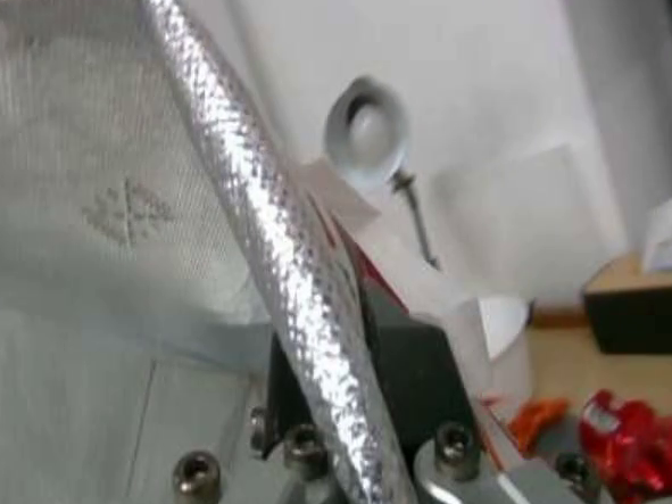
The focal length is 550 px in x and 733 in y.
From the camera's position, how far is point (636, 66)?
76.6 cm

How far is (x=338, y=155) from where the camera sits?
27.47 inches

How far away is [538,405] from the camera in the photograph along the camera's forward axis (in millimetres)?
682

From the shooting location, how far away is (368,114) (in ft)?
2.236

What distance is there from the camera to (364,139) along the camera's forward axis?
68.6 centimetres

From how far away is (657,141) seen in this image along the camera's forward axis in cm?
77.9
